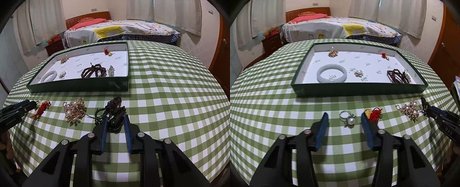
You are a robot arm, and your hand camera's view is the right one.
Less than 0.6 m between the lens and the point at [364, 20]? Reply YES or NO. NO
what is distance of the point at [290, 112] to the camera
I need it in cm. About 13.6 cm.
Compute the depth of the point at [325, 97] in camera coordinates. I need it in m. 0.164 m, roughly.
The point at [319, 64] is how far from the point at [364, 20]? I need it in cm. They're about 191.5 cm apart.
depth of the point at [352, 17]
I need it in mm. Estimated at 1541 mm.
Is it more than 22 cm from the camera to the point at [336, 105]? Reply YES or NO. NO
